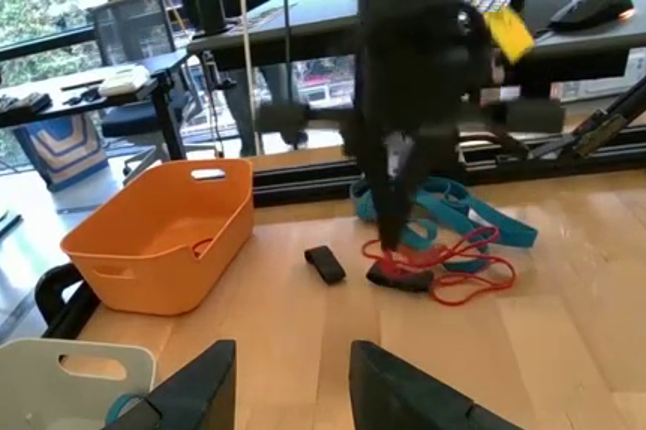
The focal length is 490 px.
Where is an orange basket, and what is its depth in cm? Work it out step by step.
Pixel: (144, 240)
Opposite edges: (99, 297), (253, 171)
Size in the image = √((253 - 99)² + (297 - 171)²) = 199 px
Real size ≈ 21.4 cm
Distance from the camera = focal length × real size / size in the image = 490 × 21.4 / 199 = 52.7 cm
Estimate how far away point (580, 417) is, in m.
0.291
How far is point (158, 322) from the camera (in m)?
0.460
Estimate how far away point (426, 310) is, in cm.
39.4
